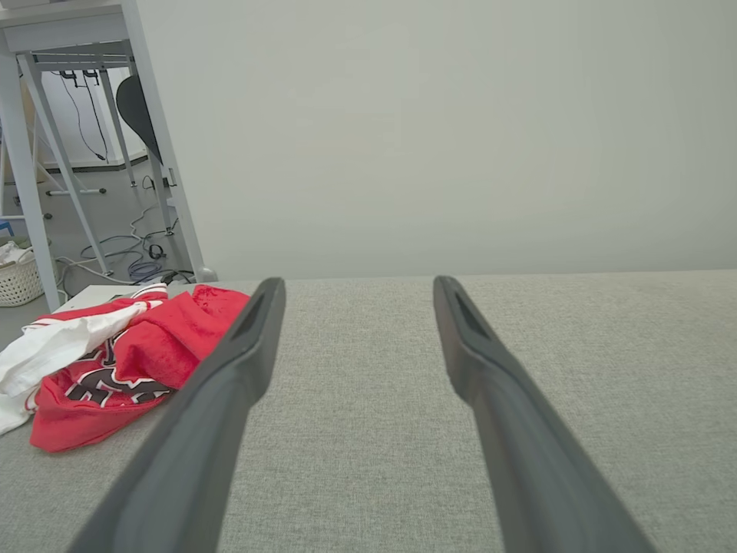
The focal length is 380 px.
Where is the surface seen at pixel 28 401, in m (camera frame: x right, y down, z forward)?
(-0.273, 0.101, 0.276)

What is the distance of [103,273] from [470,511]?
4.686ft

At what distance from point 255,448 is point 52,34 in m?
0.94

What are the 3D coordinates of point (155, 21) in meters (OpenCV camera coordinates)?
(-0.328, -0.394, 0.532)

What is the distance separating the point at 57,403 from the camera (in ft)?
0.81

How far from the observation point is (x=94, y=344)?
264 mm

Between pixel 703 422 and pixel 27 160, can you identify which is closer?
pixel 703 422

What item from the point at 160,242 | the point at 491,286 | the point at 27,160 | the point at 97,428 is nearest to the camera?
the point at 97,428

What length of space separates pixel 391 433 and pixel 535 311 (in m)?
0.21

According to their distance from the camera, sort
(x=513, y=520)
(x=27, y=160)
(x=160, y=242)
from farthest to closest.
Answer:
(x=160, y=242), (x=27, y=160), (x=513, y=520)

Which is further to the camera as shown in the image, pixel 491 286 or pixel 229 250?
pixel 229 250

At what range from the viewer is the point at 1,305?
1.08 meters

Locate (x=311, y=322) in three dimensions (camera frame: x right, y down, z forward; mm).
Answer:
(-60, 48, 390)

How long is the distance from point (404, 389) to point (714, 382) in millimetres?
247

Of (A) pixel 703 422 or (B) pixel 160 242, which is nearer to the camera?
(A) pixel 703 422

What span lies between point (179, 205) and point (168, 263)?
0.76m

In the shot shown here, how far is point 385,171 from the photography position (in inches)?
24.71

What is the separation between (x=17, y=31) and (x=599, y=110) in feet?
3.68

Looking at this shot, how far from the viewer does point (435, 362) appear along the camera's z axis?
33.1cm

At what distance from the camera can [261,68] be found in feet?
1.83

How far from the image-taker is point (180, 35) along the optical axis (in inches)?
21.24

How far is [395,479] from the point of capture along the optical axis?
0.24m

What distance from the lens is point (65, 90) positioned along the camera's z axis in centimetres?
196.8
